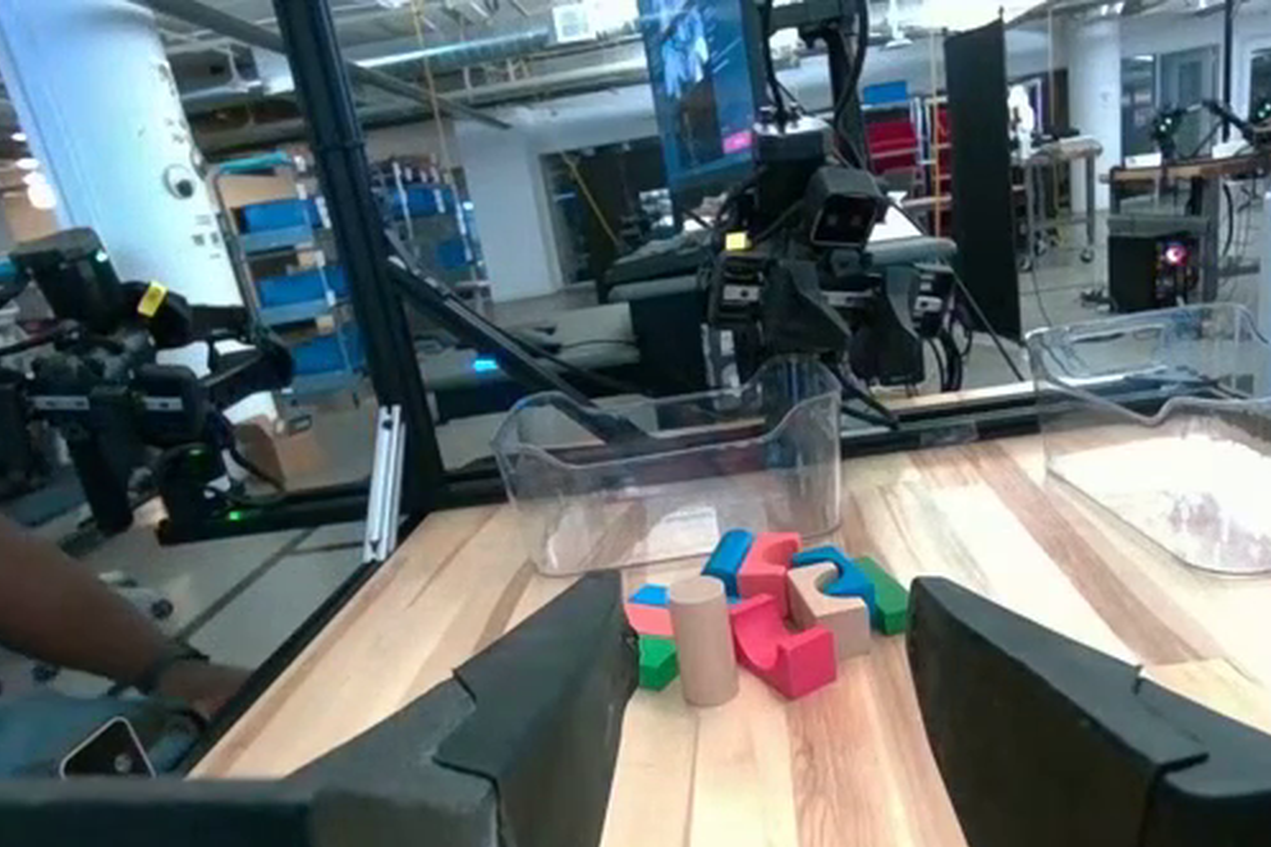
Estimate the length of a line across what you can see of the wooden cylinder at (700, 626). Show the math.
Real size: about 6.4 cm
Edge pixels: (693, 577), (713, 706)
Size in the image = sqrt((713 - 693)^2 + (706 - 577)^2) = 131 px
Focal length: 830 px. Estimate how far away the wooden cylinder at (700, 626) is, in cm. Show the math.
Distance = focal length * real size / size in the image = 830 * 6.4 / 131 = 40.5 cm
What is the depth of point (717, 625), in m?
0.404
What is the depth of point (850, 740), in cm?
37.1
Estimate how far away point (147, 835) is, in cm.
3.6
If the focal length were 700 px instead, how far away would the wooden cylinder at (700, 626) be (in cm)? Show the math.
Distance = focal length * real size / size in the image = 700 * 6.4 / 131 = 34.2 cm
